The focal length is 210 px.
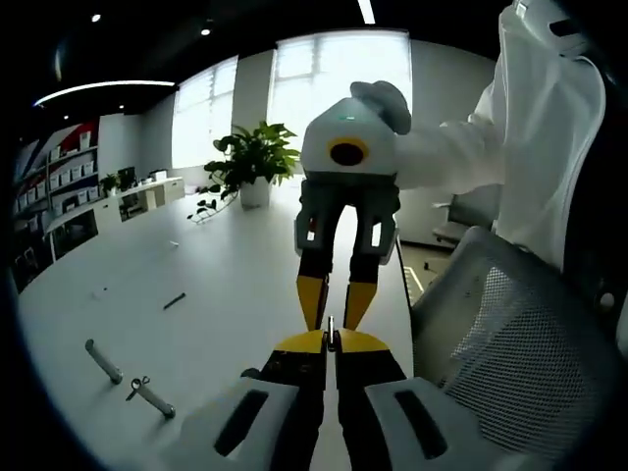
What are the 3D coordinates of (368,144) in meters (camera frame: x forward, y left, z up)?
(0.123, -0.027, 0.062)

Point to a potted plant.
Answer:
(253, 158)

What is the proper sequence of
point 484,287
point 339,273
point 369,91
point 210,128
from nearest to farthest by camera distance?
point 369,91
point 484,287
point 339,273
point 210,128

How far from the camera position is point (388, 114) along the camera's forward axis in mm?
127

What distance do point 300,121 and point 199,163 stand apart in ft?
6.66

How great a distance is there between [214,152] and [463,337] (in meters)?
3.65

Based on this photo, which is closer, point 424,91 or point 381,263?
point 381,263

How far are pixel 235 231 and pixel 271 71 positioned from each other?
8.838ft

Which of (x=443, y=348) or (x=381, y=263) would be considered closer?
(x=381, y=263)

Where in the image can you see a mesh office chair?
(510, 335)

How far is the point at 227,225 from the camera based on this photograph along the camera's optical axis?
619mm

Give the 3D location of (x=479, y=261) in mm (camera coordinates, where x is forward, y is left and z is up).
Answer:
(212, -194, -28)

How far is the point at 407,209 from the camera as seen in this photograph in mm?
2277

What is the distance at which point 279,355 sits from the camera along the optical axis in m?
0.08

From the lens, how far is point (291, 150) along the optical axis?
75.1cm

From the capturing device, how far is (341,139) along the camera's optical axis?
12.3 cm

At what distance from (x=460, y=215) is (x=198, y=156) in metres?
3.92

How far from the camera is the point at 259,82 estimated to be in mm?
2125

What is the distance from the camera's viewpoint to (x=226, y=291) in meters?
0.32
